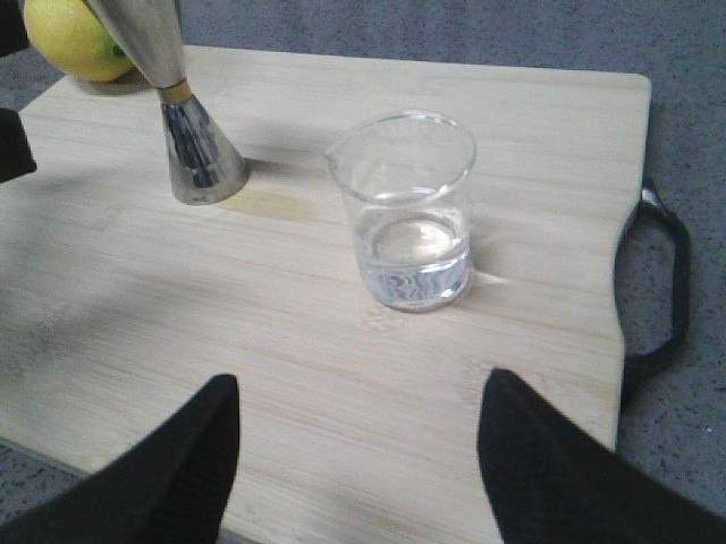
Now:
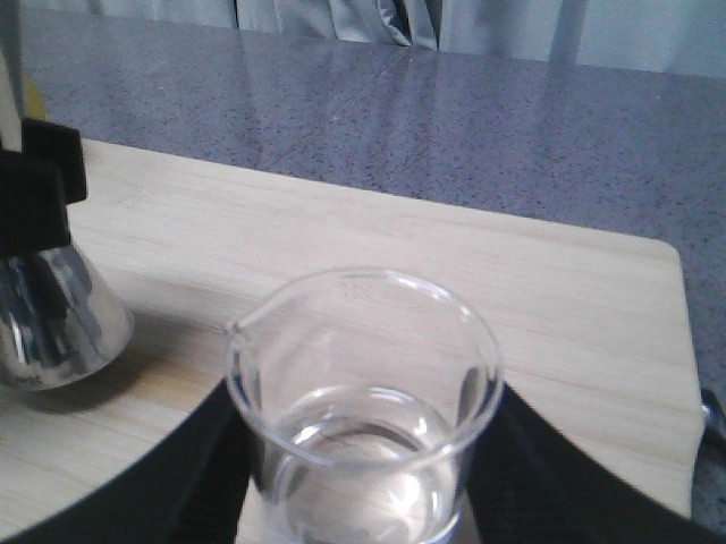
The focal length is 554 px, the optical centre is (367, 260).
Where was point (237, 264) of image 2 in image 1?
[312, 129]
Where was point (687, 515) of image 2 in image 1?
[613, 248]
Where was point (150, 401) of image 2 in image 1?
[274, 218]
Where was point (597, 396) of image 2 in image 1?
[567, 187]
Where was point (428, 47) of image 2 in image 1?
out of view
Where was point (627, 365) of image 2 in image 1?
[592, 167]
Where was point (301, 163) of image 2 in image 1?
[347, 43]
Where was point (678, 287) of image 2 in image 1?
[644, 108]
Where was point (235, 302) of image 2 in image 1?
[315, 154]
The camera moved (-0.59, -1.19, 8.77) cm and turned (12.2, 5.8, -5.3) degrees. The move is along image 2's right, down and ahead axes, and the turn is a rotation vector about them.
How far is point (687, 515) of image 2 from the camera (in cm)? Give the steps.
Match in image 1: (613, 248)
Lens distortion: small
With the camera's turn undone = (613, 248) rotated by (-12.2, -5.8, 5.3) degrees = (548, 385)
Disparity in x = 548 - 687 = -139 px
Pixels from centre = 548 - 367 = 181 px
Depth = (focal length × move right - pixels from centre × move ahead) / disparity = (554 × (-0.59) - 181 × 8.77) / (-139) = (-326.86 - 1587.37) / (-139) = -1914.23 / (-139) = 13.8 cm
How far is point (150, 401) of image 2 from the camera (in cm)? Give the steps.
Match in image 1: (274, 218)
Lens distortion: small
With the camera's turn undone = (274, 218) rotated by (-12.2, -5.8, 5.3) degrees = (213, 325)
Disparity in y = 325 - 401 = -76 px
Pixels from centre = 325 - 260 = 65 px
Depth = (focal length × move down - pixels from centre × move ahead) / disparity = (554 × (-1.19) - 65 × 8.77) / (-76) = (-659.26 - 570.05) / (-76) = -1229.31 / (-76) = 16.2 cm
